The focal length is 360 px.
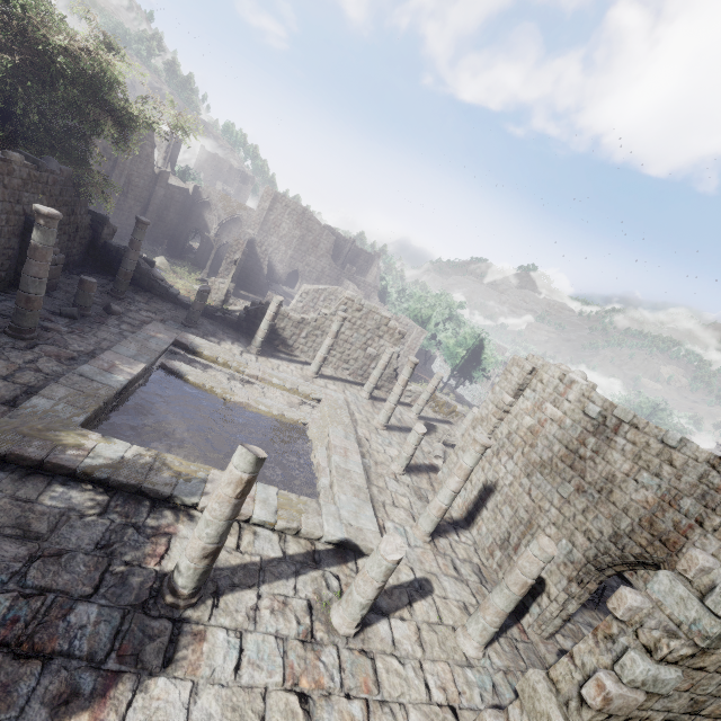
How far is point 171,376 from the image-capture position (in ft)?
45.1

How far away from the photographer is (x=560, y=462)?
38.5 ft

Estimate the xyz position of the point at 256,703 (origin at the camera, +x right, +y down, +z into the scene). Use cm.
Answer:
(-166, 547, 575)

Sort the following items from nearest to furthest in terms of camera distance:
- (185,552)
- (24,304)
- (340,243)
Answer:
(185,552)
(24,304)
(340,243)

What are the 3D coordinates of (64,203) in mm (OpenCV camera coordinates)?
(-12106, -6433, 14758)

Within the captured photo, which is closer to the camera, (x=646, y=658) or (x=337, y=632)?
(x=646, y=658)

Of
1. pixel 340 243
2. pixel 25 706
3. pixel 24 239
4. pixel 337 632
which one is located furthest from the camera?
pixel 340 243

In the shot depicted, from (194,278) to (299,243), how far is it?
741 inches

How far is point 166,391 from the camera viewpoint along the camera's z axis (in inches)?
497

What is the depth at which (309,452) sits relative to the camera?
538 inches

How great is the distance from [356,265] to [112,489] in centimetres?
5786

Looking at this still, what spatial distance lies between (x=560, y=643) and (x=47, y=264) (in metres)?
18.7

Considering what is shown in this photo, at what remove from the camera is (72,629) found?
5430 millimetres

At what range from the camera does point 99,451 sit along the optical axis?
27.3ft

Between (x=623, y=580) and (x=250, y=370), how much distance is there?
1930 cm

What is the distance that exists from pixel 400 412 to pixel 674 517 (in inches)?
580

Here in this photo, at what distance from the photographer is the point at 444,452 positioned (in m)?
19.8

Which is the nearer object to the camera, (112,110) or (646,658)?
(646,658)

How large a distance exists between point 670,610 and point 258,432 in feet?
38.1

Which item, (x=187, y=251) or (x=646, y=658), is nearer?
(x=646, y=658)

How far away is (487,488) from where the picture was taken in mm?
14023

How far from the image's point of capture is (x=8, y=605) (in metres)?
5.33

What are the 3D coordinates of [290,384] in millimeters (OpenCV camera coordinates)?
(-3363, 1157, 17219)
